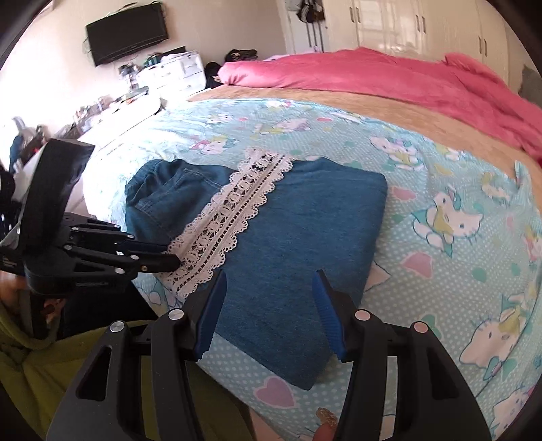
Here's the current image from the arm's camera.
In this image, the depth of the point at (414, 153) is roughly 28.8 centimeters.
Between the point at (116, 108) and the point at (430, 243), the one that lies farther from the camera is the point at (116, 108).
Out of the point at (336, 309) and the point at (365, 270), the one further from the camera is the point at (365, 270).
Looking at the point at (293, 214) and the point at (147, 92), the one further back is the point at (147, 92).
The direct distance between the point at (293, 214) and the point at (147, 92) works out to 184.5 centimeters.
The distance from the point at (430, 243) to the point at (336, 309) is 16.6 centimeters.
